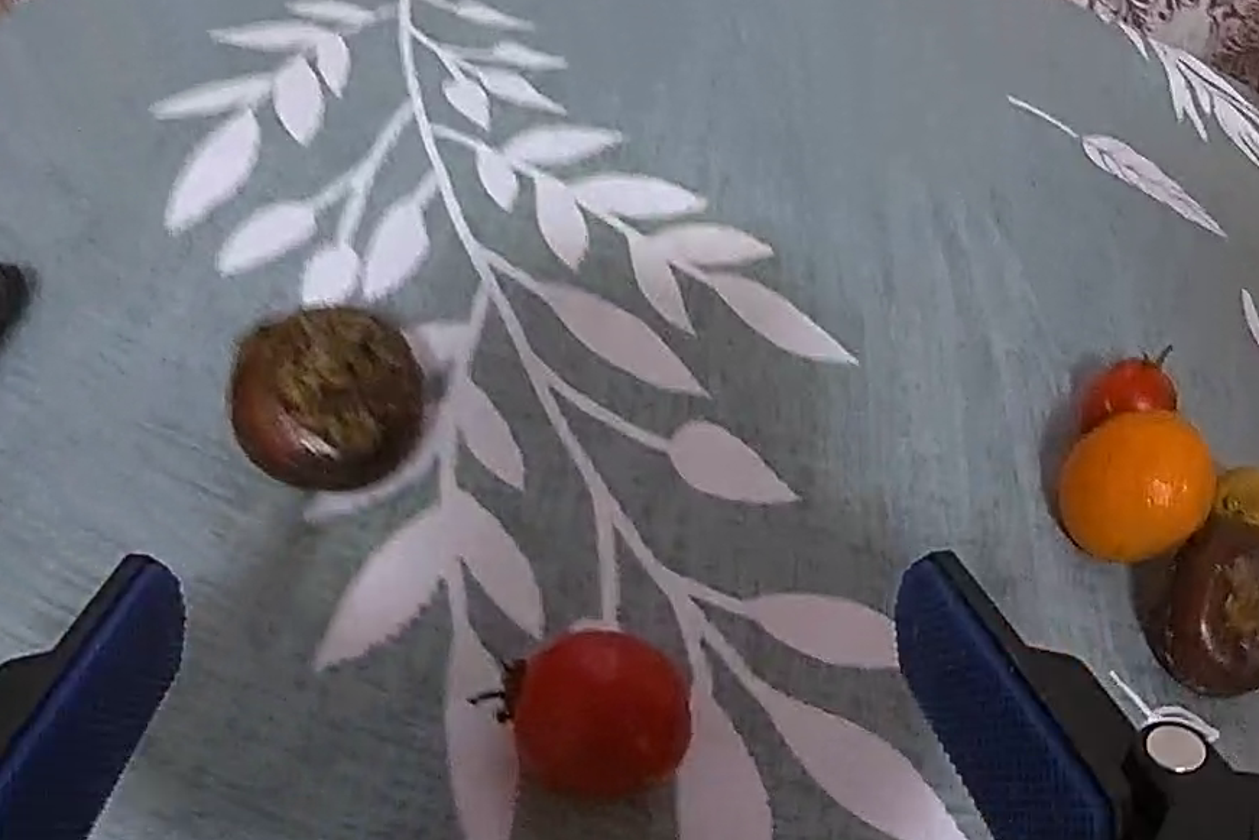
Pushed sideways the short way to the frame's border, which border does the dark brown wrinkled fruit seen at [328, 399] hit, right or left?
Left.
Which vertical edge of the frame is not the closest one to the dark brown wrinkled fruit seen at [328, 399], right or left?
Right.
